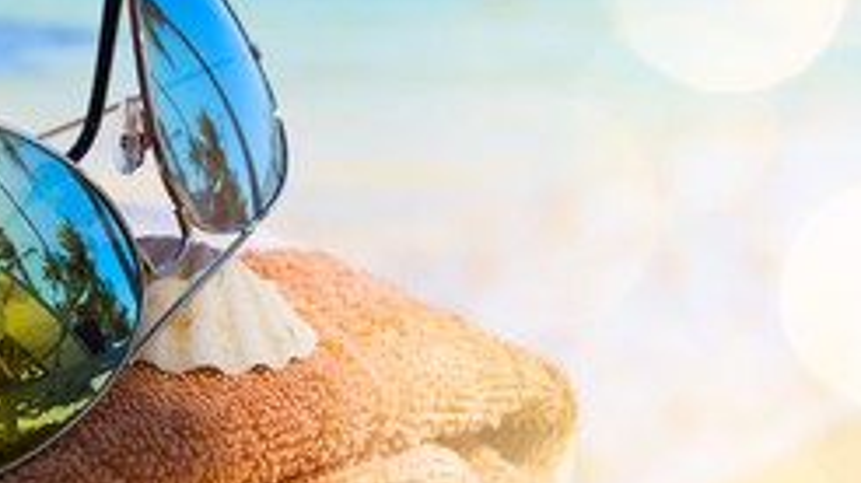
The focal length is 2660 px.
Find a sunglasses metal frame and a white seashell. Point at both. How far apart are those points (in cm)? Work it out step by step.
Sunglasses metal frame: at (71, 162), depth ≈ 43.1 cm
White seashell: at (222, 320), depth ≈ 44.4 cm
Offset across the image ≈ 3.5 cm
Depth offset = 44.4 - 43.1 = 1.3 cm
Straight-line distance = sqrt(offset across the image^2 + depth offset^2) = sqrt(3.5^2 + 1.3^2) = 3.7 cm
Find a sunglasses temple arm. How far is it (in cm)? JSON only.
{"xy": [106, 26], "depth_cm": 44.7}
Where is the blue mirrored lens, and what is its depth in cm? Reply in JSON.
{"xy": [204, 92], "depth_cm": 47.0}
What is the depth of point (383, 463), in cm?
44.2
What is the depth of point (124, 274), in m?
0.429
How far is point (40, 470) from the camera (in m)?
0.398
